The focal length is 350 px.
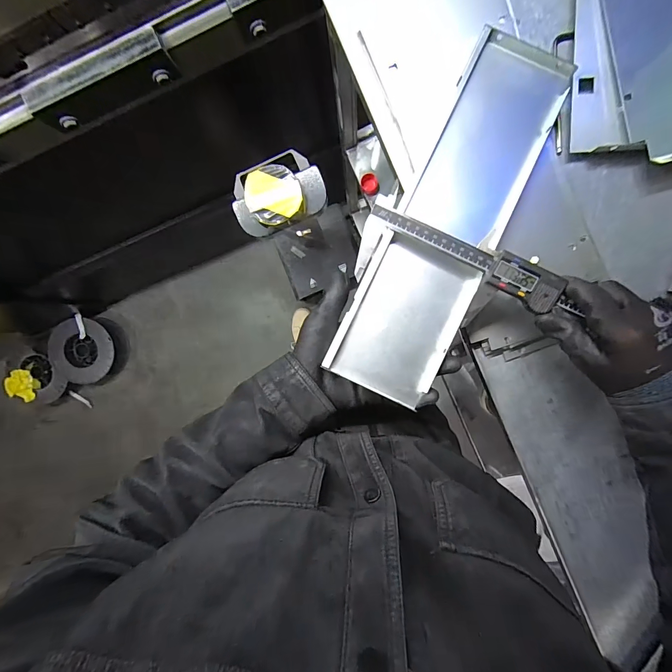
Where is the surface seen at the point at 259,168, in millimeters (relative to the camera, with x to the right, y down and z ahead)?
(-115, -252, 524)

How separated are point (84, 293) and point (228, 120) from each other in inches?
36.07

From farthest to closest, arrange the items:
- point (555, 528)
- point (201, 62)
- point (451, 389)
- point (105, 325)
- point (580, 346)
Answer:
point (105, 325)
point (451, 389)
point (201, 62)
point (555, 528)
point (580, 346)

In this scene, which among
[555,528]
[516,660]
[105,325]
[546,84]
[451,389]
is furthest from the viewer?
[105,325]

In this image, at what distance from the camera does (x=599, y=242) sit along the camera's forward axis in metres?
0.411

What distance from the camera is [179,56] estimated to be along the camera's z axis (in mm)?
476

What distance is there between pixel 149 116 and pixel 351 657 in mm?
1641

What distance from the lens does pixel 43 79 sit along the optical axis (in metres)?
0.454

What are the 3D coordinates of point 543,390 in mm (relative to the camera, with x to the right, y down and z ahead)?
(255, 67, 429)

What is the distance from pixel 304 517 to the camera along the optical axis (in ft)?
0.813

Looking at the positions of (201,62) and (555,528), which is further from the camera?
(201,62)

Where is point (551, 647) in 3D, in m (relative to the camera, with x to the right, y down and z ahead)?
(0.122, 0.177, 0.197)

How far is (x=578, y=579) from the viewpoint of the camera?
439 mm

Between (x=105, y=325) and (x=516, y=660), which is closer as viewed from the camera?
(x=516, y=660)

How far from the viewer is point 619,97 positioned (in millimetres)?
372

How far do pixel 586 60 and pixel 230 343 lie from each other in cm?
131.7

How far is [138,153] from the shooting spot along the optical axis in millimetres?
1319

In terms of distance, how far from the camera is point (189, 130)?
1403 mm

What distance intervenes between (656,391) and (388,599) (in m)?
0.283

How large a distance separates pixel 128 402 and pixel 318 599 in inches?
68.93

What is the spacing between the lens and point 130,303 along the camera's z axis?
58.70 inches

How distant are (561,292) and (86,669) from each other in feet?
1.423
